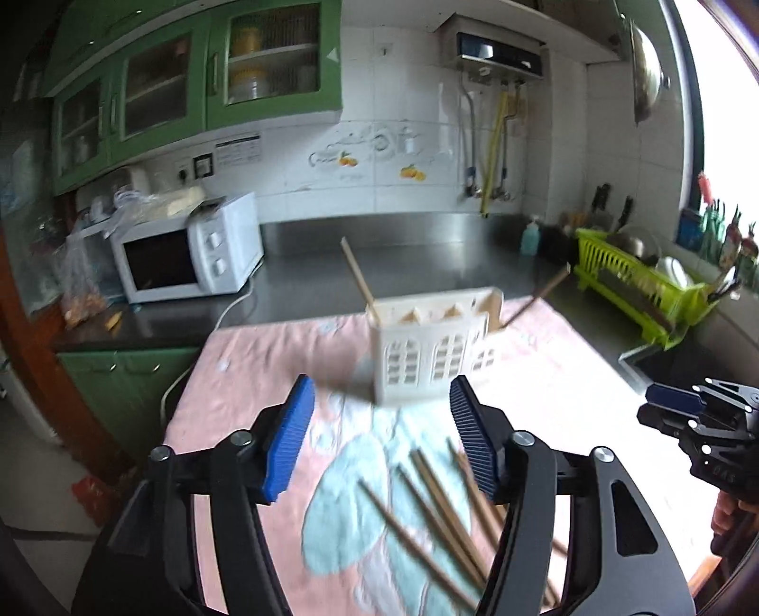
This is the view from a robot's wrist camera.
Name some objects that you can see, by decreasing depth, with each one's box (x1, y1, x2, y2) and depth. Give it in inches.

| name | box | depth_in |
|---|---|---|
| soap dispenser bottle | [520, 216, 540, 256] | 40.6 |
| white microwave oven | [110, 193, 263, 303] | 26.4 |
| wooden chopstick | [340, 237, 381, 326] | 14.5 |
| wooden chopstick | [447, 439, 500, 550] | 10.6 |
| wooden chopstick | [410, 449, 489, 580] | 10.2 |

